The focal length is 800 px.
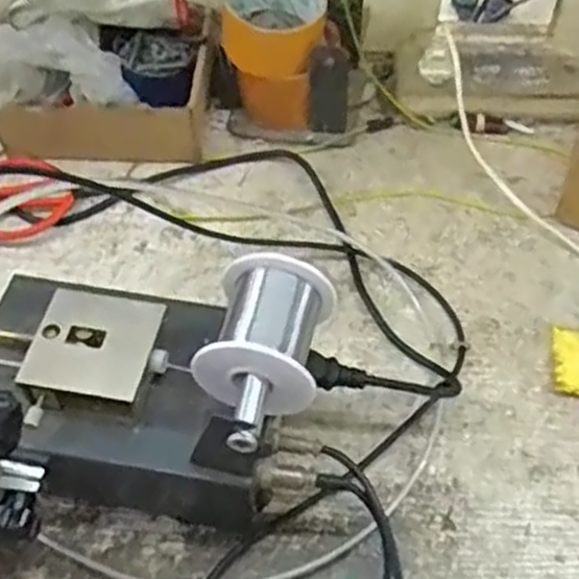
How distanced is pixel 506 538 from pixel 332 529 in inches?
4.12

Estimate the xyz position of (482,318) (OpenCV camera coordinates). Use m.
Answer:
(0.137, 0.021, 0.563)

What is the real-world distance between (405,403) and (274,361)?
0.484 ft

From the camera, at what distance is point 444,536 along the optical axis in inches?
18.57

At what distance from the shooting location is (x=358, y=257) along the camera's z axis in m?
0.59

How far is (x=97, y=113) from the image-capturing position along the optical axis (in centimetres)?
62.9

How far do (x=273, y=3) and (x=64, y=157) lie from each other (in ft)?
0.70

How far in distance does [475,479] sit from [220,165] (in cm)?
31.9

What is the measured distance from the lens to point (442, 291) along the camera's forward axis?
575 mm

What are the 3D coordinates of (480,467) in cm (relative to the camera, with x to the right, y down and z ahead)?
(12.1, 11.3, 49.8)

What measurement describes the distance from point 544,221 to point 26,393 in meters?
0.39

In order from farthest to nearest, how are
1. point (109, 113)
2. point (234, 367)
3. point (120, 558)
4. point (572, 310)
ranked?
point (109, 113), point (572, 310), point (120, 558), point (234, 367)

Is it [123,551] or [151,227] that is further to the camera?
[151,227]

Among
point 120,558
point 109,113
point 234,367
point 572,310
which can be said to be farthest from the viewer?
point 109,113

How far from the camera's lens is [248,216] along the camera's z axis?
0.62 meters

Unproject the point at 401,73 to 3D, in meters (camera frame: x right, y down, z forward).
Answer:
(0.096, -0.185, 0.686)

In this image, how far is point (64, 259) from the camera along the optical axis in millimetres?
605

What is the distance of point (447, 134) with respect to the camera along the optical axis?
669mm

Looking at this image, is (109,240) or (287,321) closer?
(287,321)

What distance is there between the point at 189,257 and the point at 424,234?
7.01 inches

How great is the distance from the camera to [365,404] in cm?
52.4

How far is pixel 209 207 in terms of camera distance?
0.63 metres

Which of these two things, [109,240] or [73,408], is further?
[109,240]
